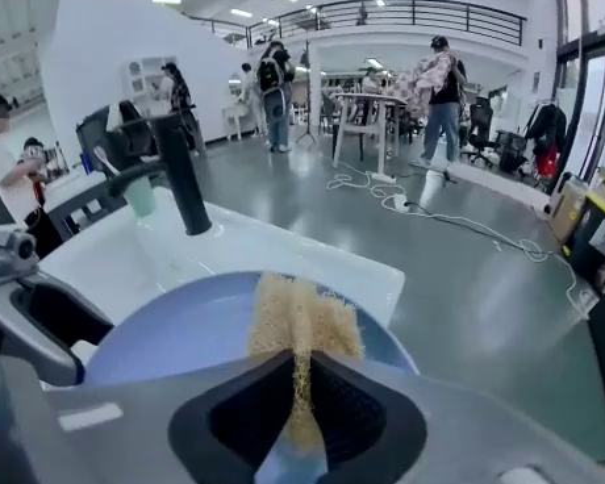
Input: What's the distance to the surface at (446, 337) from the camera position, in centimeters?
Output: 62.3
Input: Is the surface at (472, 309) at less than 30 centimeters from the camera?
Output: no
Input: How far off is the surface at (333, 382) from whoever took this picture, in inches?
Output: 3.0
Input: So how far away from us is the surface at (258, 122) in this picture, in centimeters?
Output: 413.9
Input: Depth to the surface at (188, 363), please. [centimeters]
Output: 13.3
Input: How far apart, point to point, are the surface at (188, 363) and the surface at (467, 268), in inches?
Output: 48.4
